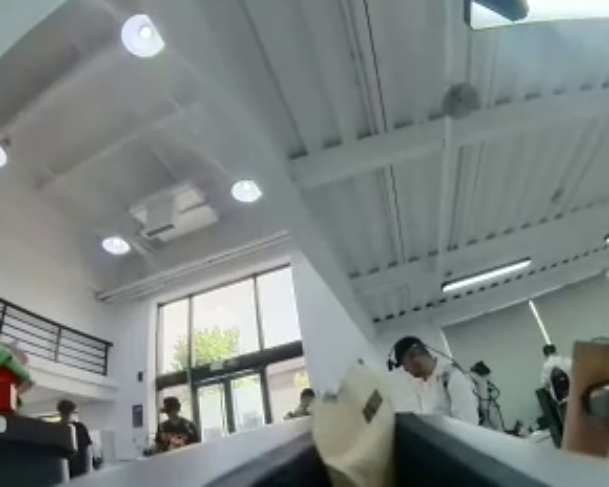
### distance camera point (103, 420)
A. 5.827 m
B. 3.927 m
A

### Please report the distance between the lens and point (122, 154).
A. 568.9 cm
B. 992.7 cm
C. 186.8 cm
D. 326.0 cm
A

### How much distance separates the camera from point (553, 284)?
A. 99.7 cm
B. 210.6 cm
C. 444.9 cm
C

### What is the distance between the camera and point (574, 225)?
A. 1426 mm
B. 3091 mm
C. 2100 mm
B

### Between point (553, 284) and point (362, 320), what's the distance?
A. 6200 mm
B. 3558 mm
B

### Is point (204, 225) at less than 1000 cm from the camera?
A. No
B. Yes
B

